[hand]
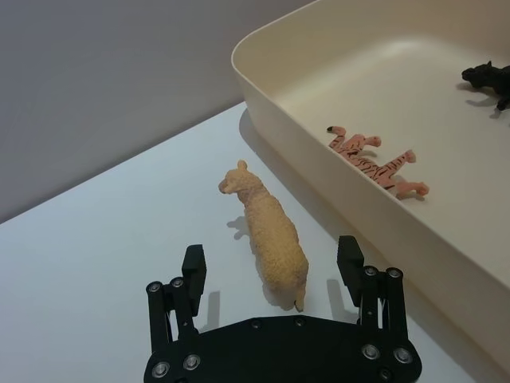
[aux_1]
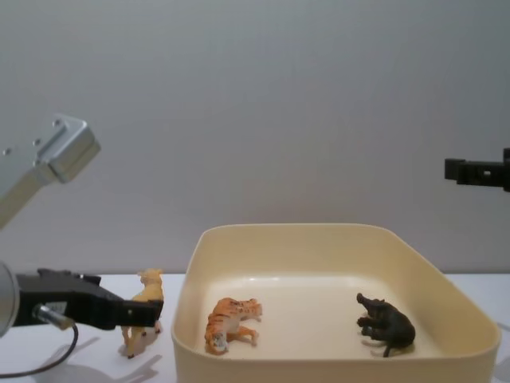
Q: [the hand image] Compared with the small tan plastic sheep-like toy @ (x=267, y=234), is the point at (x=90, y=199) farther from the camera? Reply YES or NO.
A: YES
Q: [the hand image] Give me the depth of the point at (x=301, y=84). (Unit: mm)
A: 332 millimetres
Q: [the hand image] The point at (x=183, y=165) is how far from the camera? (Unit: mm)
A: 297 millimetres
